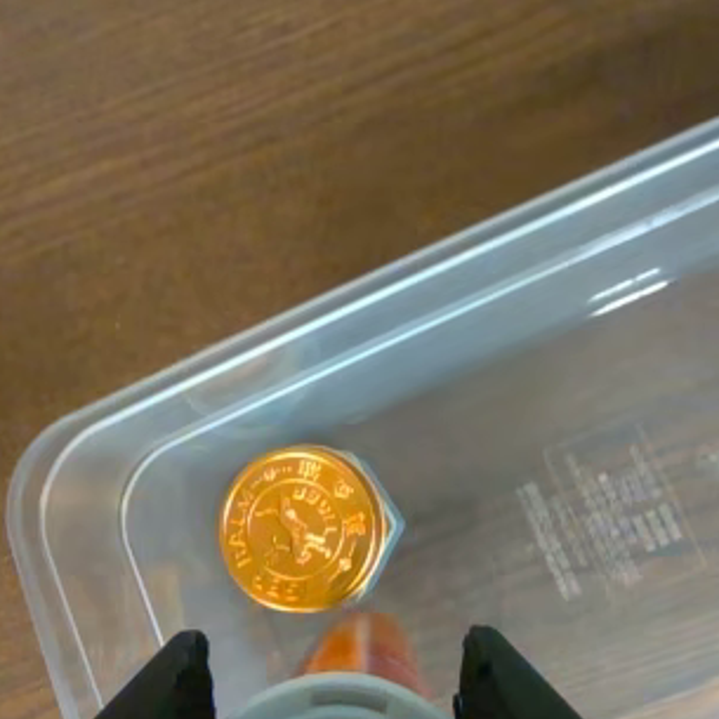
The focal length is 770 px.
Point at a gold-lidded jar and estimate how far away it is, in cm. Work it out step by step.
Pixel: (307, 529)
Endpoints: (268, 604), (344, 452)
Size in pixels = sqrt((344 - 268)^2 + (604 - 452)^2) = 170 px
Physical size ≈ 4.0 cm
Depth = focal length * physical size / size in pixels = 770 * 4.0 / 170 = 18.1 cm
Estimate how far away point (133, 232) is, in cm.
25.9
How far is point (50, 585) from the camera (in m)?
0.144
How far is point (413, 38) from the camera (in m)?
0.256
